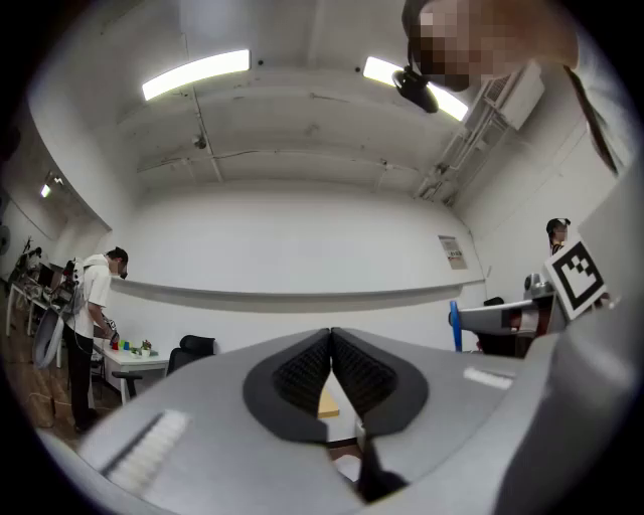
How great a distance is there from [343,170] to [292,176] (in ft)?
2.282

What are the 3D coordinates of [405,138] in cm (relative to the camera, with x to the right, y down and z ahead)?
(109.1, -159.1, 159.0)

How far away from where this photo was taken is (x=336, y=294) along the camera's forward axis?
132.1 cm

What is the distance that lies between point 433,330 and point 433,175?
214.8cm

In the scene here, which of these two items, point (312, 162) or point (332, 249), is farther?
point (312, 162)

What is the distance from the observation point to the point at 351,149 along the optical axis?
1768 millimetres

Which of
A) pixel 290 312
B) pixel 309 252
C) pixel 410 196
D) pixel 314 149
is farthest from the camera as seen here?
pixel 410 196

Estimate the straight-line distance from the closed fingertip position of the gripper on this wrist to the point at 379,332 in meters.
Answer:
1.487

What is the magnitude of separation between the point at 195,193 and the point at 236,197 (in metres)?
0.681

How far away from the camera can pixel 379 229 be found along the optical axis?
1727mm

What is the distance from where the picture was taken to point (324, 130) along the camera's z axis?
5.052 feet

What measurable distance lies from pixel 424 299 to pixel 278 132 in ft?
8.732

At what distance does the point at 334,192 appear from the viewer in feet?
6.317

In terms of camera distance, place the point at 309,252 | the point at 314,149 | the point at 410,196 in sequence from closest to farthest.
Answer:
1. the point at 309,252
2. the point at 314,149
3. the point at 410,196

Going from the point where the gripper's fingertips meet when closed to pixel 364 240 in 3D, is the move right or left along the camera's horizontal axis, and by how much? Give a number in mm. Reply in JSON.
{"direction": "right", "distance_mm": 437}

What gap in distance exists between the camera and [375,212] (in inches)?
73.44

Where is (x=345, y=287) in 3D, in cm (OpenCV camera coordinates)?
(19.5, 27.7, 132.7)

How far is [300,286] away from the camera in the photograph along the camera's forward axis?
1.271 metres

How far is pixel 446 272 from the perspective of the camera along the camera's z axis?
5.256ft

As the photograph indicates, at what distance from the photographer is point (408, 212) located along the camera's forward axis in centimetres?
199.6

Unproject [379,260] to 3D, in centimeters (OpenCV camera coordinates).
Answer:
(58.3, 4.0, 152.2)

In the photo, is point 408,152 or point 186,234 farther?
point 408,152

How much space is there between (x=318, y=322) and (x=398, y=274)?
94.4 centimetres

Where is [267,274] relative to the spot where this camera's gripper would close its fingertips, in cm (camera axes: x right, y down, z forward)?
(-50.4, 10.4, 116.6)

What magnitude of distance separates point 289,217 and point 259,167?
0.872 metres

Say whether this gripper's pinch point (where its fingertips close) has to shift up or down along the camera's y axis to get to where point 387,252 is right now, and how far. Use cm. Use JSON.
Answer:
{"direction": "up", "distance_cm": 8.9}

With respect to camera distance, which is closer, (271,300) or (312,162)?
(271,300)
